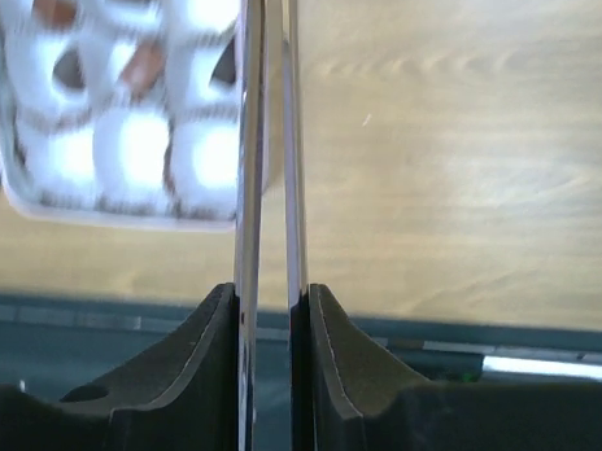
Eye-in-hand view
- lens-to-point column 426, row 191 distance: 366 millimetres
- d(point column 33, row 123, point column 227, row 366): 328 millimetres
- Distance (point column 426, row 191, point column 369, row 82): 87 millimetres
- farther of point column 221, row 360 and point column 33, row 123: point column 33, row 123
- point column 13, row 237 minus point column 227, row 366 depth: 330 millimetres
- point column 431, row 105 to point column 13, row 237 straight line: 371 millimetres
- point column 431, row 105 camera range: 346 millimetres
- distance from camera to point column 369, row 82: 348 millimetres
